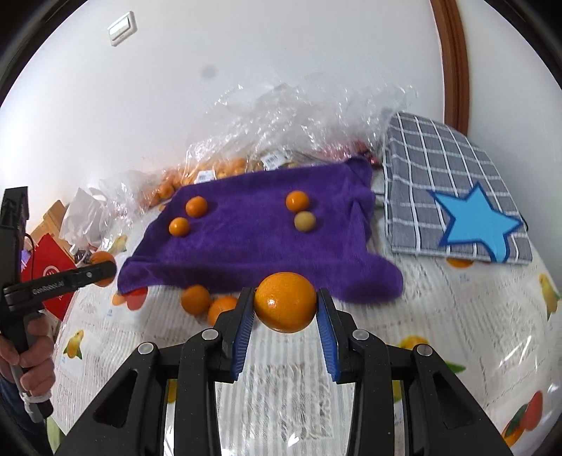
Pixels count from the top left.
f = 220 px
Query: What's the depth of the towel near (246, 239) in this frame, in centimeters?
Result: 29.9 cm
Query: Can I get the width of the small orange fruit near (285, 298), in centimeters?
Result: 3.1 cm
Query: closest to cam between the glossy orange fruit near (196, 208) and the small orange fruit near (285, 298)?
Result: The small orange fruit
